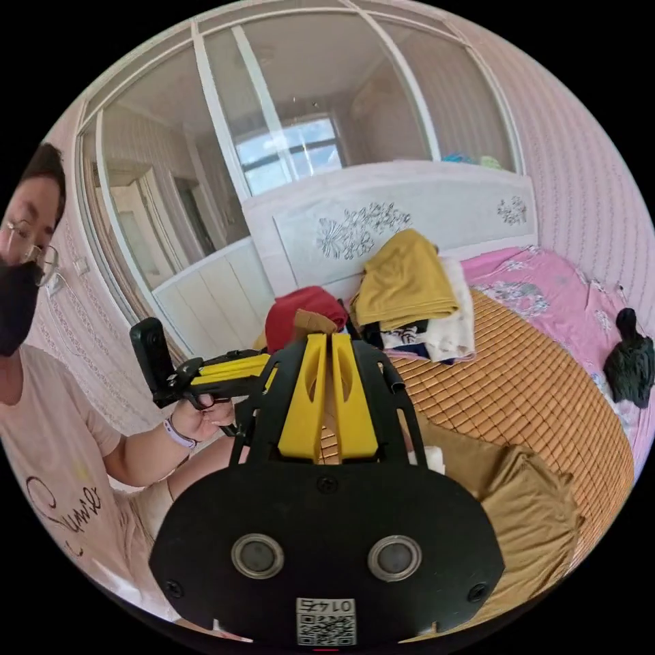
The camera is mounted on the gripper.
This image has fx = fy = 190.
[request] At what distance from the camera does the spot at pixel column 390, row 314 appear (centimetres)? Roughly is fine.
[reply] 39 centimetres
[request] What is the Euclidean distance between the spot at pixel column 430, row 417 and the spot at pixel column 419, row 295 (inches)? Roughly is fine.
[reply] 10 inches
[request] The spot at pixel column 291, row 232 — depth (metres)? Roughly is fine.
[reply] 0.60 metres
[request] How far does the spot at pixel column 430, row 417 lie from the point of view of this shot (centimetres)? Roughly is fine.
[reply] 33 centimetres
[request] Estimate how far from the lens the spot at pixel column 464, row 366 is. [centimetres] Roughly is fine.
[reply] 38 centimetres
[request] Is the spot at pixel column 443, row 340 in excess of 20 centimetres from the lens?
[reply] yes
